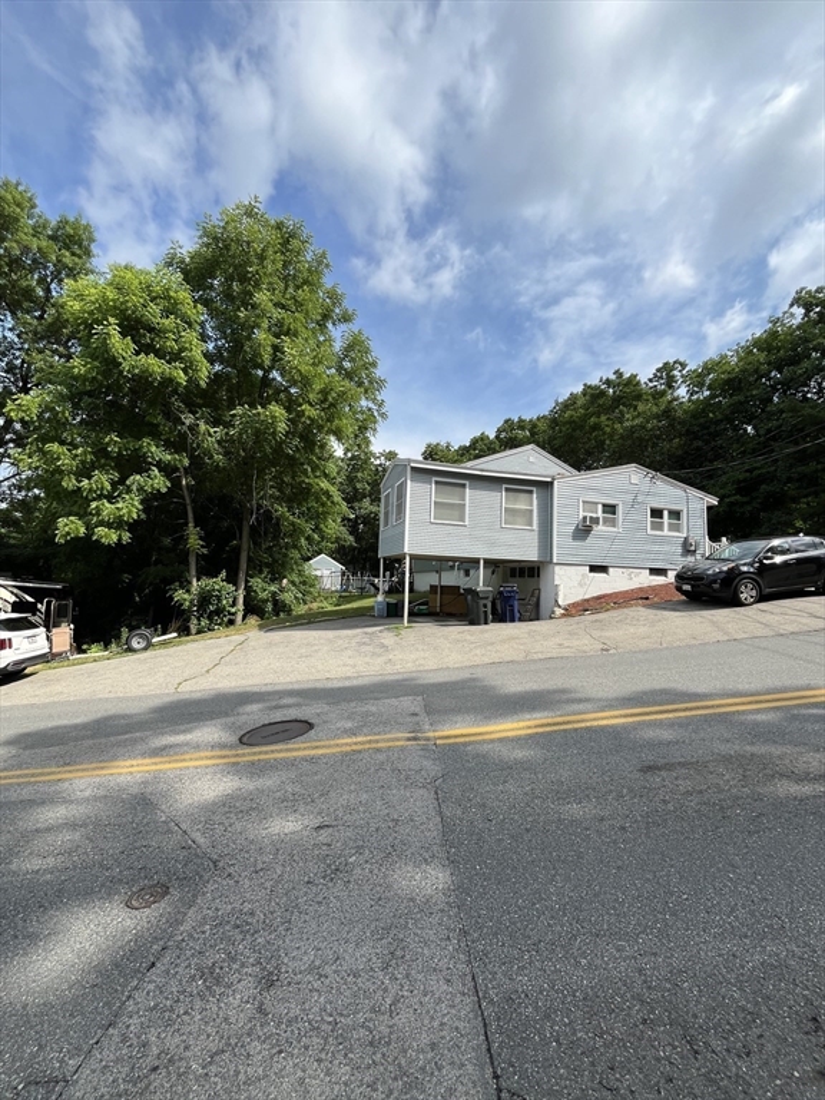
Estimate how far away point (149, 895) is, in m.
2.48
